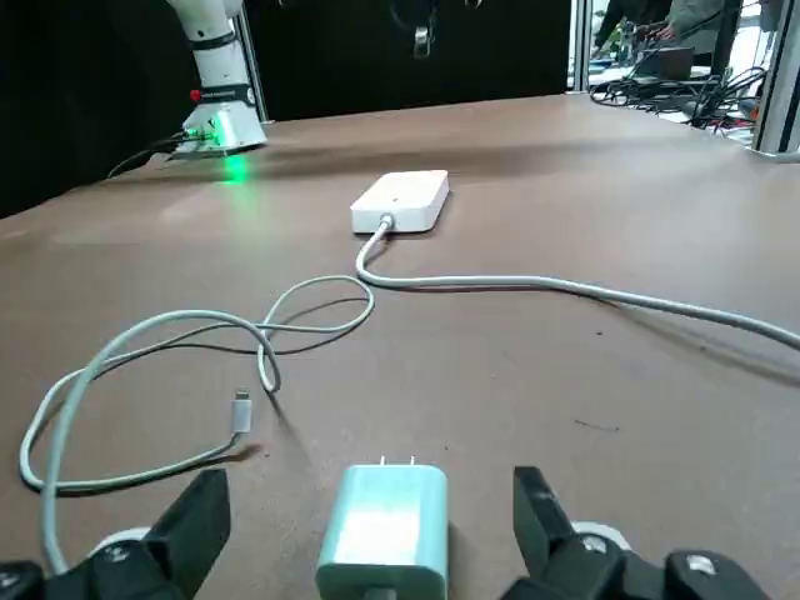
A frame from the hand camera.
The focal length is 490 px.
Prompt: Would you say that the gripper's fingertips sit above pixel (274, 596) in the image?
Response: yes

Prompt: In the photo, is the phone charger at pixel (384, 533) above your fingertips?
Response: no

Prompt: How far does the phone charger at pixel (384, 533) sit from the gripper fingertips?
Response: roughly 0.9 in

